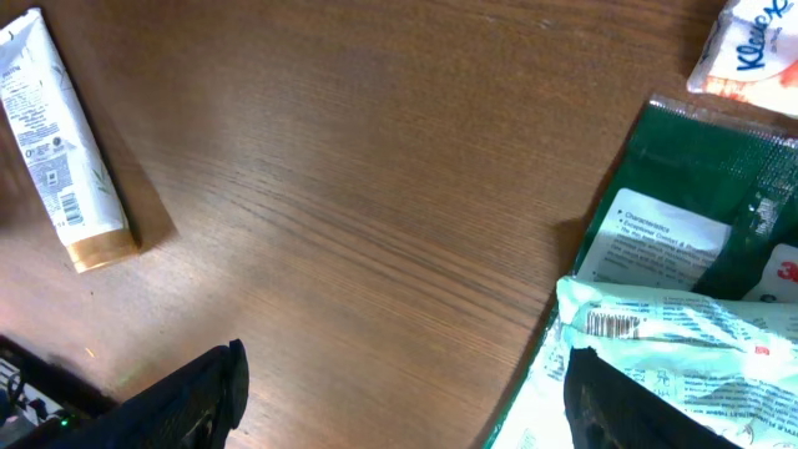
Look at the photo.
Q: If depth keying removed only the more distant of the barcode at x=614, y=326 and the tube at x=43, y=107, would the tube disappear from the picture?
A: yes
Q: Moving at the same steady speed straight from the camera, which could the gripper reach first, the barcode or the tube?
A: the barcode
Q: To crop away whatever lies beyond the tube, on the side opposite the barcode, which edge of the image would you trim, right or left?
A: left
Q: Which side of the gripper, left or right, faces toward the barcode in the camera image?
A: right
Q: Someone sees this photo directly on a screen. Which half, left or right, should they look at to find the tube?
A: left
